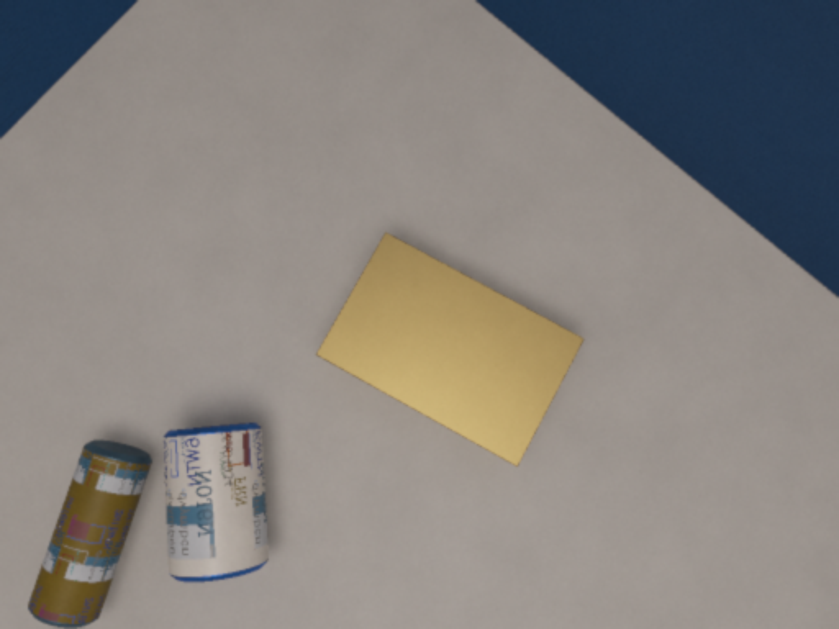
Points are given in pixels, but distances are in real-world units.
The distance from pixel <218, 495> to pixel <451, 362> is 7.9 inches.
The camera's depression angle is 83°.
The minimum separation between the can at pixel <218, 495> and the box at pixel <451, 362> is 2.8 inches.
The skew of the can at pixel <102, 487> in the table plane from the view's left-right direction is 73°.
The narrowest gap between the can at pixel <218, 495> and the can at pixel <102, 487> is 0.7 inches.
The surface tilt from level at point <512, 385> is 0°.
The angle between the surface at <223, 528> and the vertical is 67°.
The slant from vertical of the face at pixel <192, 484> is 80°.
